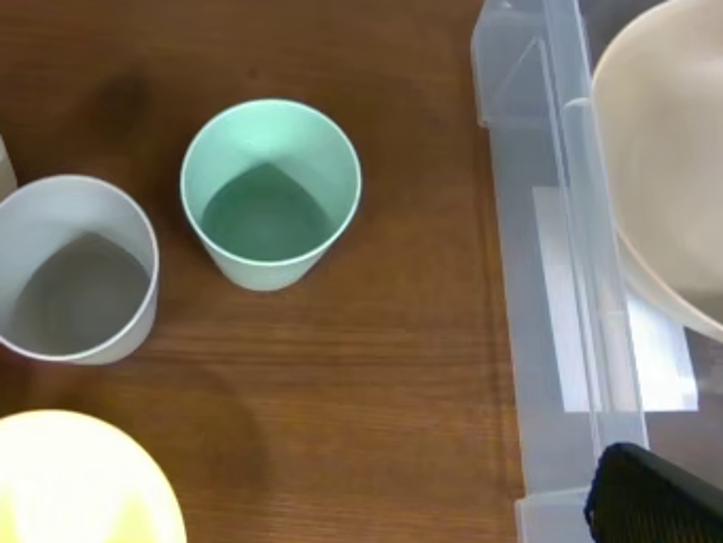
find the forward offset of the green cup at 272,177 from the fingertips along the gripper's axis
Use centimeters.
27.3
Is the pointing axis of your fingers within 3 cm of the green cup at 272,177?
nope
